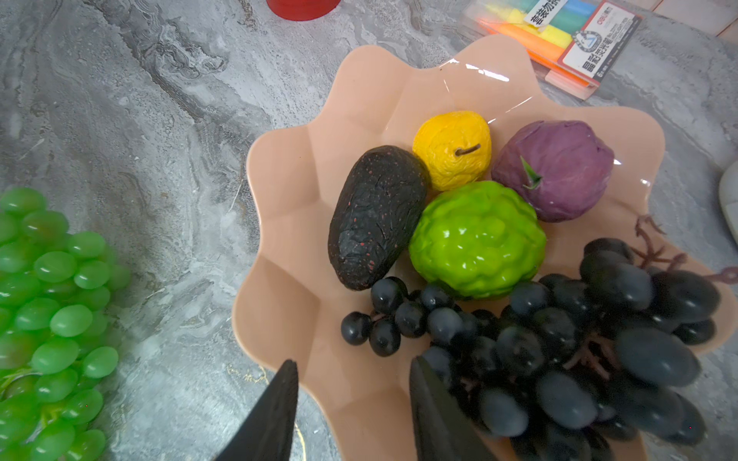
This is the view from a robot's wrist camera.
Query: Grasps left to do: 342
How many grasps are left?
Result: 342 grasps
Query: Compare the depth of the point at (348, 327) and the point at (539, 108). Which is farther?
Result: the point at (539, 108)
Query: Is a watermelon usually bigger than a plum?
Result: Yes, a watermelon is usually much bigger than a plum.
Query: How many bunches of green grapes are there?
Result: Just one
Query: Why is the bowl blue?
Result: The bowl isn't blue; it's a peachy pink.
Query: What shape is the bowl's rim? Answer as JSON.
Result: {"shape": "scalloped"}
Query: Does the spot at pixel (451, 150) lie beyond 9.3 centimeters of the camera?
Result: yes
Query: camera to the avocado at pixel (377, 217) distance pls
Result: approximately 15.0 centimeters
